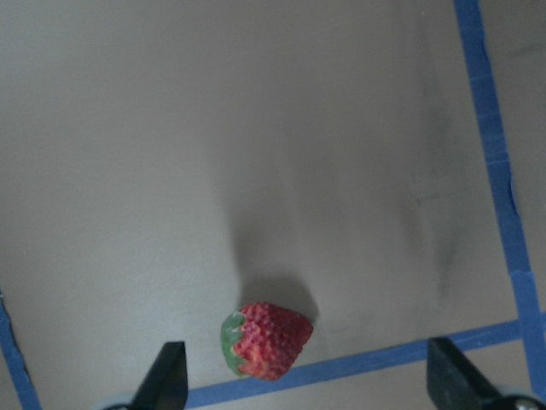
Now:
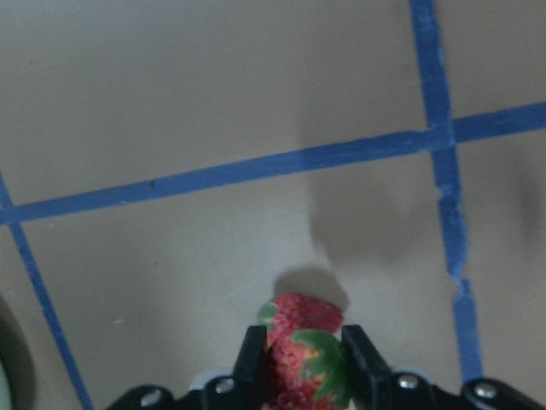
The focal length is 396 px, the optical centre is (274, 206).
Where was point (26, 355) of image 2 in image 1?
out of view
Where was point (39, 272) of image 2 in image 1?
out of view
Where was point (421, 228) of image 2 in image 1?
out of view
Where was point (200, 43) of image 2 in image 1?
out of view
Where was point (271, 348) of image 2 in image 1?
moved
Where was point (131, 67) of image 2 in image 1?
out of view
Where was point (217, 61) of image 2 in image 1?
out of view
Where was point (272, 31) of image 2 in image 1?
out of view
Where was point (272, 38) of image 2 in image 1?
out of view
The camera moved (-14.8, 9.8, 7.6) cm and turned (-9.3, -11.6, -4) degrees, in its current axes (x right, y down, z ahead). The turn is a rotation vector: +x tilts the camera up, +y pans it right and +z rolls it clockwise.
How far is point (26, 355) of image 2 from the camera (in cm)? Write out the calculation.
In image 1: out of view, so can't triangulate
Estimated depth ≈ 26.2 cm
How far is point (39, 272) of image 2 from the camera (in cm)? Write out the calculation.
In image 1: out of view, so can't triangulate
Estimated depth ≈ 23.8 cm
